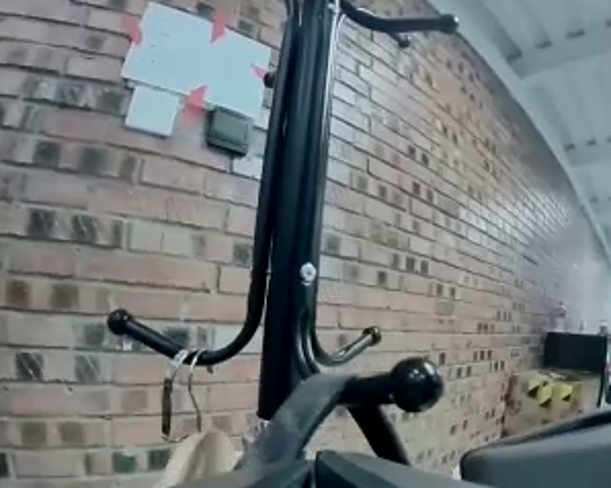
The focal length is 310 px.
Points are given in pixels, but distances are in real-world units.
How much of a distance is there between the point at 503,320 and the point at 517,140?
1011 millimetres

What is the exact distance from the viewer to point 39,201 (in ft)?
1.396

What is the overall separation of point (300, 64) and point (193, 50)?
0.482m

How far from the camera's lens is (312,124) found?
0.247 metres

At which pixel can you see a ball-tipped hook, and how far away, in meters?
[415, 384], 0.104 meters

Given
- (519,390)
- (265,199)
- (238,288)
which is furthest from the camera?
(519,390)

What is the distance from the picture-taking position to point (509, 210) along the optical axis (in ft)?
4.461

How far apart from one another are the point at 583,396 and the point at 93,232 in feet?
5.842

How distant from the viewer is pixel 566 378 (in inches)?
46.40

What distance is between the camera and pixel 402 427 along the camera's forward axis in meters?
0.816

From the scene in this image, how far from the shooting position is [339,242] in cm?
74.9

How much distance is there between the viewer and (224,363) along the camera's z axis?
563 mm

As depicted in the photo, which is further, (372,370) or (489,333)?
(489,333)

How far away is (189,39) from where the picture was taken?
23.51 inches

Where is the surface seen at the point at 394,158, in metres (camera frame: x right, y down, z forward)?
(0.258, -0.255, 0.899)

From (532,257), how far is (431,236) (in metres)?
1.009

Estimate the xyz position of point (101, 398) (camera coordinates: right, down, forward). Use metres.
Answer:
(-0.356, 0.251, 0.430)

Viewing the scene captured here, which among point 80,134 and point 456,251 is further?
point 456,251
